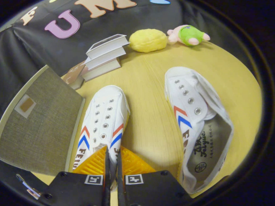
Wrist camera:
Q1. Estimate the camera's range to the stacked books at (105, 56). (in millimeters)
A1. 342 mm

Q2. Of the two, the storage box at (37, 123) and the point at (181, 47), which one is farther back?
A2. the point at (181, 47)

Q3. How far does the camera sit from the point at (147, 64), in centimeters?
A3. 33.0 cm

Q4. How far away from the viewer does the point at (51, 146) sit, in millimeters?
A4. 136 mm

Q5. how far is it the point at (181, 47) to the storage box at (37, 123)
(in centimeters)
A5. 56.2 cm

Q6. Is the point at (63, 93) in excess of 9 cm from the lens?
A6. yes

